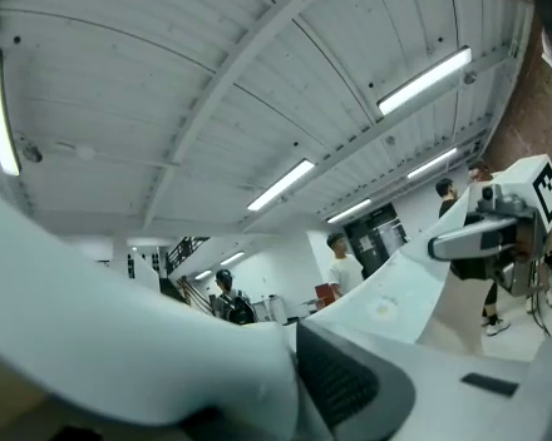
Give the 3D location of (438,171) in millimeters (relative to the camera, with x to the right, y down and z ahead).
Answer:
(4451, -1437, 4154)

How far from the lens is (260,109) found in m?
1.824

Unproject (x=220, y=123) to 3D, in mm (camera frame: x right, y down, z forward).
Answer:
(-588, -1022, 1848)

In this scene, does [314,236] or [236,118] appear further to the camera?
[314,236]

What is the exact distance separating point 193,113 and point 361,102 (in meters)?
1.876

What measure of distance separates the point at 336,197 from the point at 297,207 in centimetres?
102.1

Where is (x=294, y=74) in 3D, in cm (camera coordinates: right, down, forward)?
(15.6, -137.1, 153.2)

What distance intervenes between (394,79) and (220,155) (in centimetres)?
228.5

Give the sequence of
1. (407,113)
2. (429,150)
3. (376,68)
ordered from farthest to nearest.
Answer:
(429,150)
(407,113)
(376,68)

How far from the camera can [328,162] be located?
2875 millimetres

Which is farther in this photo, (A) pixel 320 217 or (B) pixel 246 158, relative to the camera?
(A) pixel 320 217

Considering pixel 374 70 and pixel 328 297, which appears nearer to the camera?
pixel 374 70

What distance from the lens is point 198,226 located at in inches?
140.74

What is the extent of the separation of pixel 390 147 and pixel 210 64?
3.107 meters

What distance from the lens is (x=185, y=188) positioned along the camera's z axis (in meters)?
2.625

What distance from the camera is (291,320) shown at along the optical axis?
14.569ft

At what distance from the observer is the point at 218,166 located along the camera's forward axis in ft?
8.015

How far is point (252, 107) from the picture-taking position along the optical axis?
1772 mm

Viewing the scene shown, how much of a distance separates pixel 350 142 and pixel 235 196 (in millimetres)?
2054

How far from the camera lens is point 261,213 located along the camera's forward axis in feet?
12.504

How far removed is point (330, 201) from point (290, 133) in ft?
8.926

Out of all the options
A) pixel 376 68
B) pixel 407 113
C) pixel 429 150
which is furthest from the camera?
pixel 429 150

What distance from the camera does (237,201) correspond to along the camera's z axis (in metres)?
3.407
